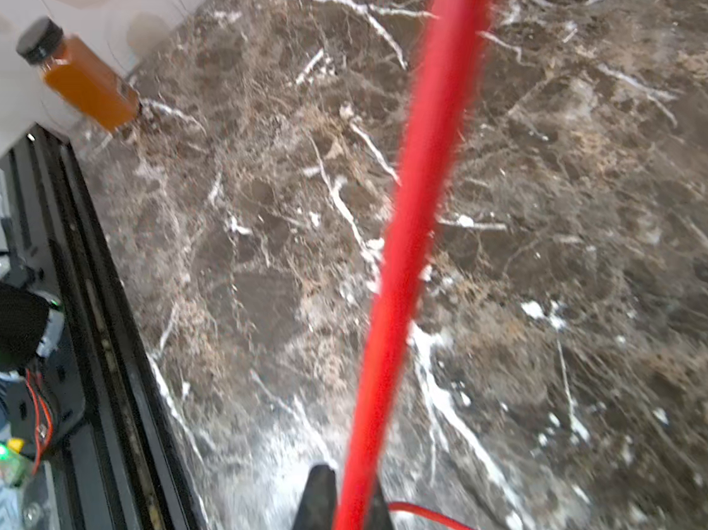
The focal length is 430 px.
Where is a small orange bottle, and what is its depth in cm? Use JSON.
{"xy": [76, 75], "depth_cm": 40.3}
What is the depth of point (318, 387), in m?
0.26
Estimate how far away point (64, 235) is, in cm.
42.2
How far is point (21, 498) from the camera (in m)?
0.30
